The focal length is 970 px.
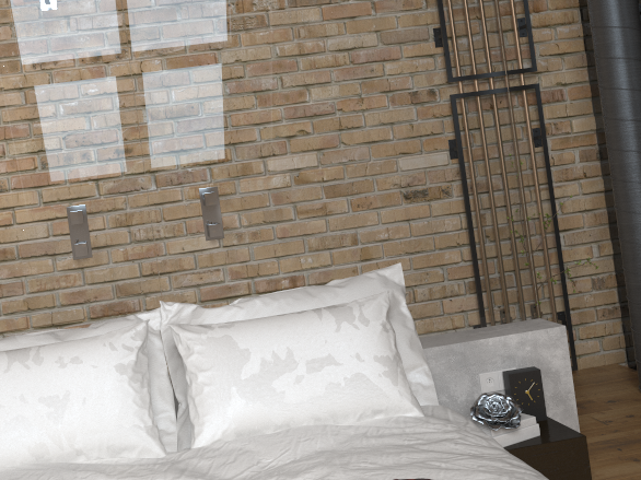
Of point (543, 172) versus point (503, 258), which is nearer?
point (503, 258)

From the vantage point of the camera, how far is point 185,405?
3137 mm

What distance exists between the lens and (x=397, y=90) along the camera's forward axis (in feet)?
12.0

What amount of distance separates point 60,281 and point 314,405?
1.07 meters

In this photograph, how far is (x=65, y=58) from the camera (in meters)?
3.37

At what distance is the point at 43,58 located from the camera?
3.36 meters

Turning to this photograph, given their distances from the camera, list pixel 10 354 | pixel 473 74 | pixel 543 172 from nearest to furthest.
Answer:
pixel 10 354 < pixel 473 74 < pixel 543 172

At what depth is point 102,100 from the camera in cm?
341

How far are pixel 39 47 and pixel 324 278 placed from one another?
1.33 metres

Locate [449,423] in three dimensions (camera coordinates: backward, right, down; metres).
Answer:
(-3.00, 0.38, 0.55)

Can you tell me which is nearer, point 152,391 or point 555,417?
point 152,391

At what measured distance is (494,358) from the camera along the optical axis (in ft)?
11.7

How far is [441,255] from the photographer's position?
3.72 meters

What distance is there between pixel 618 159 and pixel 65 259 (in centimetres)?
241

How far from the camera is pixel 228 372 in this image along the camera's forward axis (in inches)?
117

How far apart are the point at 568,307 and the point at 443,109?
5.34 feet

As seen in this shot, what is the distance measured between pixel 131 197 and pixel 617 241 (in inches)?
103

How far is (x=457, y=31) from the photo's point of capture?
369 cm

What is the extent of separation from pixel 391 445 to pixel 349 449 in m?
0.11

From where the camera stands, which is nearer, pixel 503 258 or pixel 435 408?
pixel 435 408

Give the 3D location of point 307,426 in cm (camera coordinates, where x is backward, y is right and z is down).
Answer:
(-293, -4, 55)

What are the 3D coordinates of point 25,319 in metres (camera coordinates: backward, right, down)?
(-3.39, -1.05, 0.29)

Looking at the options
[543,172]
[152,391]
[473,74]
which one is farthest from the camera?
[543,172]
